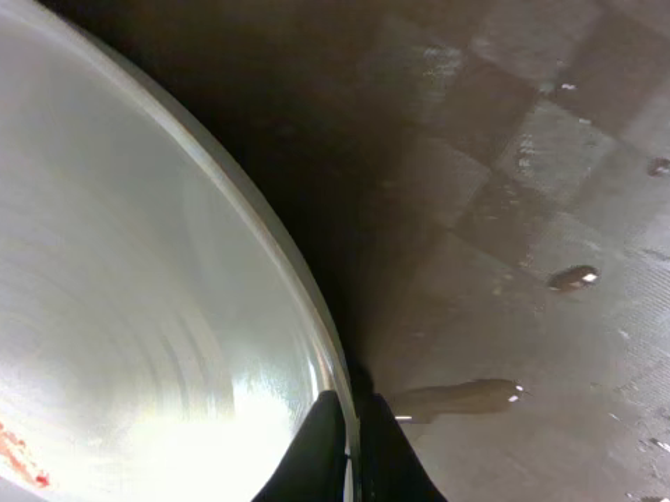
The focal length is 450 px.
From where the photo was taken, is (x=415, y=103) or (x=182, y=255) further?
(x=182, y=255)

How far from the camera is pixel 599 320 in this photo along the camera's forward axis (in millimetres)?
75

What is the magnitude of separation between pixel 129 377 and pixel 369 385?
0.058 meters

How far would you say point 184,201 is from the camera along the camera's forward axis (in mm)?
84

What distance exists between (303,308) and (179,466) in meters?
0.066

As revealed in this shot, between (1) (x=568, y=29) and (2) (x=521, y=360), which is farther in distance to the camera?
(2) (x=521, y=360)

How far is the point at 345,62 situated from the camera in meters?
0.069

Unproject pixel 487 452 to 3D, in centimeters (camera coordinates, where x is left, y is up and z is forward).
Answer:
(-3.3, -4.3, 9.5)

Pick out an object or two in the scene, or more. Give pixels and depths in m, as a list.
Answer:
- wet tray [579, 209]: 0.069 m
- plate [92, 265]: 0.097 m

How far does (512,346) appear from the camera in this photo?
0.270 feet

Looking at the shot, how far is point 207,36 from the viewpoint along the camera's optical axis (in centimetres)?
7.3

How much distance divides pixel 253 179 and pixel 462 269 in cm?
4.0

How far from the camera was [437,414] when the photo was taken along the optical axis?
9.4cm

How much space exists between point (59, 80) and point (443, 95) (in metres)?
0.066

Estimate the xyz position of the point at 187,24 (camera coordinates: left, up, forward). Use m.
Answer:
(0.024, 0.036, 0.073)

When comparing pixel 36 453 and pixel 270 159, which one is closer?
pixel 270 159

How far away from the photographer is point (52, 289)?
0.103 metres

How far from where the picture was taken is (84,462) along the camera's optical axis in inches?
5.17
